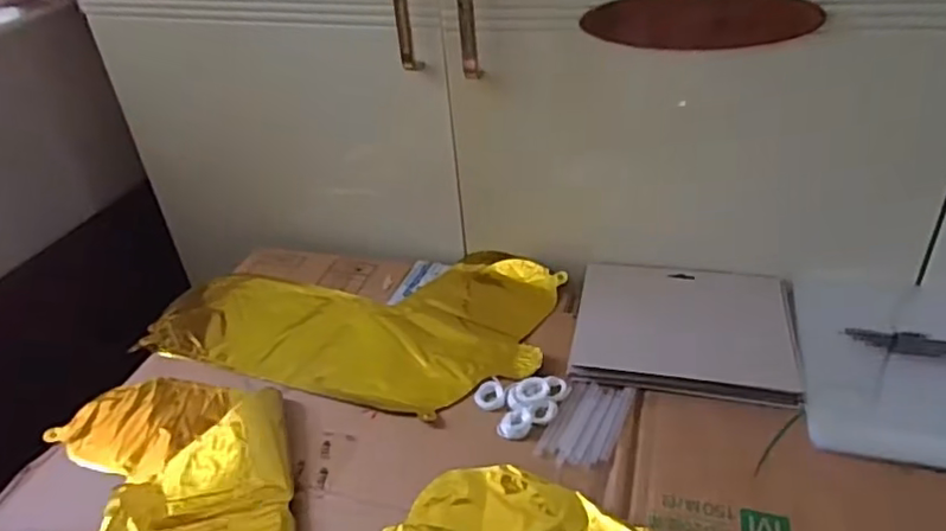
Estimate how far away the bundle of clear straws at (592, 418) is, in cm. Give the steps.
Endpoints: (597, 383), (562, 464)
Real size ≈ 7.4 cm
Size in the image = sqrt((597 - 562)^2 + (464 - 383)^2) = 88 px
Focal length ≈ 700 px
Depth = focal length * real size / size in the image = 700 * 7.4 / 88 = 58.9 cm
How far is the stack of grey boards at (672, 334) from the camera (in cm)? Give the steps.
Endpoints: (574, 325), (799, 350)
Real size ≈ 21.0 cm
Size in the image = sqrt((799 - 574)^2 + (350 - 325)^2) = 226 px
Depth = focal length * real size / size in the image = 700 * 21.0 / 226 = 65.0 cm
